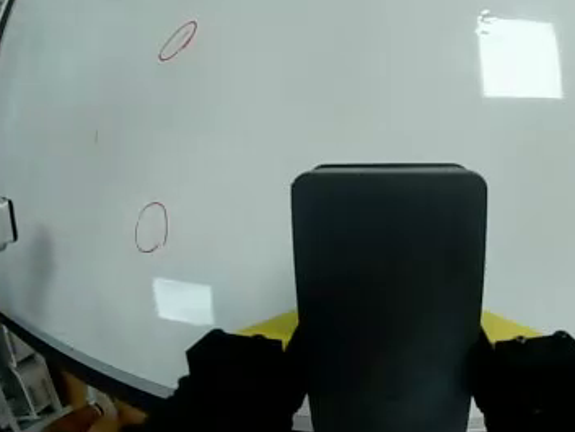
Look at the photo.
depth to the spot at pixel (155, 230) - 26.9 cm
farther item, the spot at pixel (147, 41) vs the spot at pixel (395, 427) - the spot at pixel (147, 41)
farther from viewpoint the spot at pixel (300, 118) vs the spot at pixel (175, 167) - the spot at pixel (175, 167)
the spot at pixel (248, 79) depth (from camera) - 23.3 cm
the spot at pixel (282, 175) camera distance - 22.7 cm
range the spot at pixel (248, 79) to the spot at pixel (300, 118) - 5.2 cm
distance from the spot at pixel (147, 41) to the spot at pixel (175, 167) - 12.6 cm
